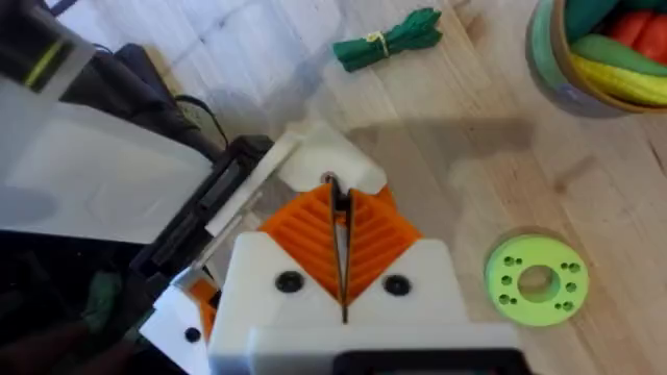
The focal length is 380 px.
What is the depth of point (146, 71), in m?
0.398
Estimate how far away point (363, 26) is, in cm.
37.0
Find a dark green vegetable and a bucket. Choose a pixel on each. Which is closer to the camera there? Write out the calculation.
Dark green vegetable: pixel (391, 41), depth ≈ 34.8 cm
Bucket: pixel (584, 56), depth ≈ 27.8 cm
Depths: 27.8 < 34.8
Closer: bucket
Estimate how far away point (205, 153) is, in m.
0.214
